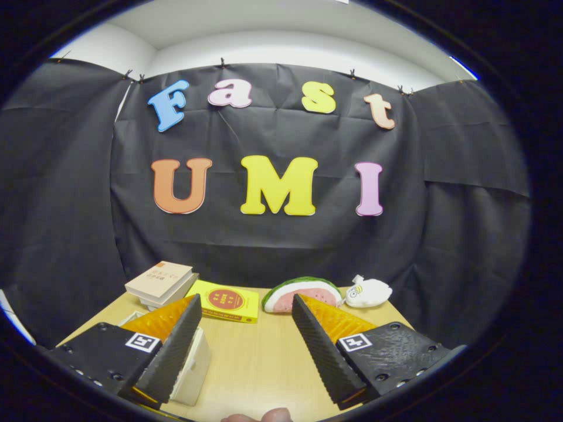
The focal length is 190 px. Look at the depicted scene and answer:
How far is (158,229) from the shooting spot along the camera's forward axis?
818 mm

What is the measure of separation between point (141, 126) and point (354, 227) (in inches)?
54.23

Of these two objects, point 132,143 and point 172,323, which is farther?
point 132,143

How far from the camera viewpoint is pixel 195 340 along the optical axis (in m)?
0.277

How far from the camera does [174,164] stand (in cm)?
81.9

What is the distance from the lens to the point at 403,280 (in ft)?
3.088

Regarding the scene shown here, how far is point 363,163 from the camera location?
89.2 centimetres

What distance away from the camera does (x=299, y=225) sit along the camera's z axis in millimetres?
893

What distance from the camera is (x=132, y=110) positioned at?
2.425ft

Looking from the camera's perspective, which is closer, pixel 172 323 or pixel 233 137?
pixel 172 323

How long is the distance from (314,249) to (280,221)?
231mm

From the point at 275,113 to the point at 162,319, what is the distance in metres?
0.987

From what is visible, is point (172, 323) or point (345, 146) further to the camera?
point (345, 146)

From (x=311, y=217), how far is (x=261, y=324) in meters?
0.582

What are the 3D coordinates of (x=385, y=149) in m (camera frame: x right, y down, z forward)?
(0.594, -0.391, 0.888)

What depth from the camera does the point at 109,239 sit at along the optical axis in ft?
2.330

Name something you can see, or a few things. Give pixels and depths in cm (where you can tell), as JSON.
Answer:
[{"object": "light wooden table", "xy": [253, 358]}, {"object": "watermelon-slice toy", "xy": [285, 299], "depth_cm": 59.3}, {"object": "small white plush toy", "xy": [369, 292], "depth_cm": 61.4}, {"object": "yellow book", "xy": [228, 301], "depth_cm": 57.2}]

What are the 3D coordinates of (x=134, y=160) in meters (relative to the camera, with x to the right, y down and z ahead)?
(-0.802, -0.333, 0.781)
